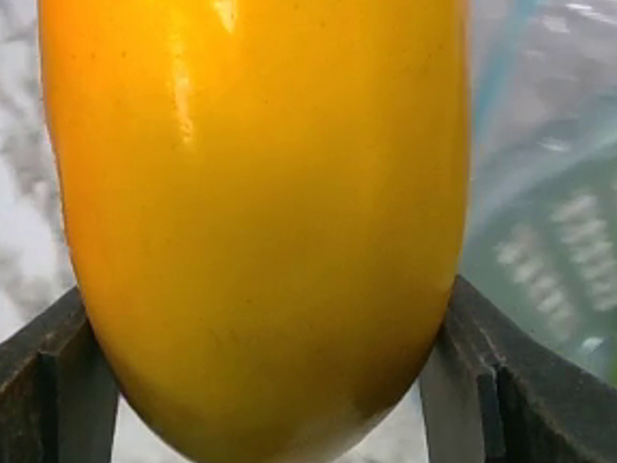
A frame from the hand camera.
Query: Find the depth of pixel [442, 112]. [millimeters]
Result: approximately 102 mm
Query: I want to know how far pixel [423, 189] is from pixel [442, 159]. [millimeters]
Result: approximately 5 mm
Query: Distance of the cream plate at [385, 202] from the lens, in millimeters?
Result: cream plate not found
